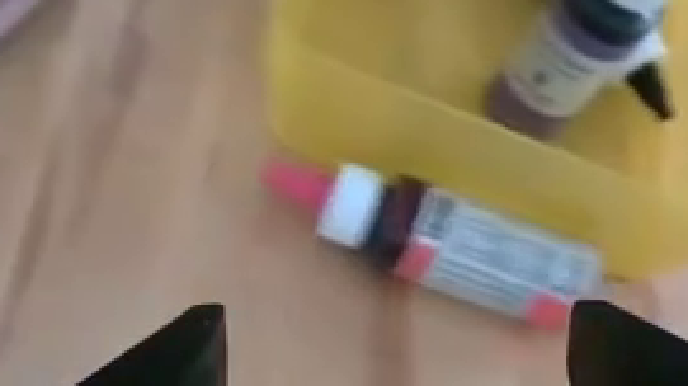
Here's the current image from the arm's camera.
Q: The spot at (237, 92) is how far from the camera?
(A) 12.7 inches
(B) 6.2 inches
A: A
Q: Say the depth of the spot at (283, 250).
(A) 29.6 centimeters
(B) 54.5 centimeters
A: A
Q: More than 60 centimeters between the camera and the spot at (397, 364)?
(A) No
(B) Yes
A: A
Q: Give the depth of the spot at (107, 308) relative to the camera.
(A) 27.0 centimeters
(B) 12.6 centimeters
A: A
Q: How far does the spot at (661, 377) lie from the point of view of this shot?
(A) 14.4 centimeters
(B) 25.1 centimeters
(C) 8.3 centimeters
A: C
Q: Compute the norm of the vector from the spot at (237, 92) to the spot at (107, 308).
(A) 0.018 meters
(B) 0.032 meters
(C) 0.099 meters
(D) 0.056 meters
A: C
